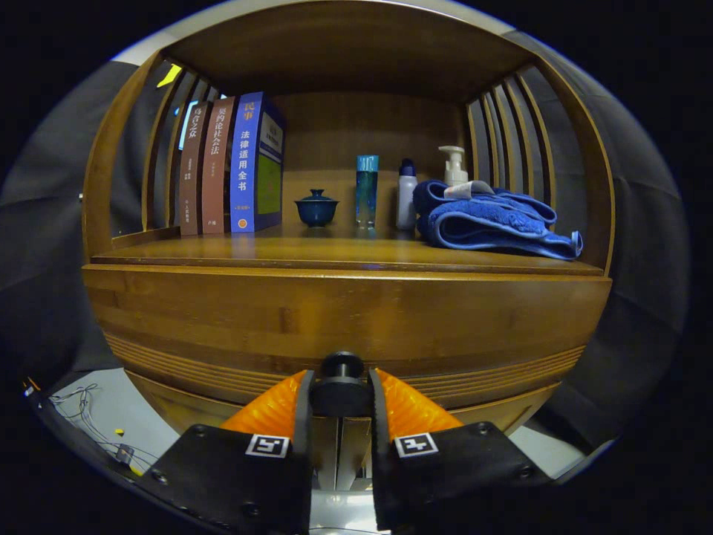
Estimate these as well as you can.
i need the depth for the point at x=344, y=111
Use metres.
0.421 metres, roughly.
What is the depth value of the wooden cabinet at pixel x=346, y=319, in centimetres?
Roughly 14.4 centimetres from the viewpoint.
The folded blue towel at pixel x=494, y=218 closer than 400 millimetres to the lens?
Yes.
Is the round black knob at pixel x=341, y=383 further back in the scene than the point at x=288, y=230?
No.
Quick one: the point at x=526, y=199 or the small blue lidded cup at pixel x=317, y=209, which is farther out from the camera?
The small blue lidded cup at pixel x=317, y=209 lies farther out.
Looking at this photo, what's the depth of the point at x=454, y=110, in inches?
The depth is 16.5 inches.
